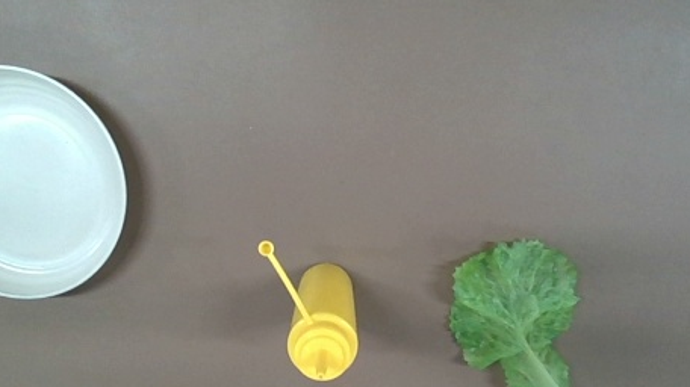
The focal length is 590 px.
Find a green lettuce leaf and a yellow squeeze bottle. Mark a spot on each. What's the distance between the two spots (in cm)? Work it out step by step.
Green lettuce leaf: pixel (513, 291), depth ≈ 50.8 cm
Yellow squeeze bottle: pixel (323, 340), depth ≈ 38.3 cm
Offset across the image ≈ 16.4 cm
Depth offset = 50.8 − 38.3 = 12.5 cm
Total distance = √(offset across the image² + depth offset²) = √(16.4² + 12.5²) = 20.6 cm
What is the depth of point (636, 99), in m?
0.482
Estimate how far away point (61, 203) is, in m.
0.513
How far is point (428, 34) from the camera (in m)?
0.476
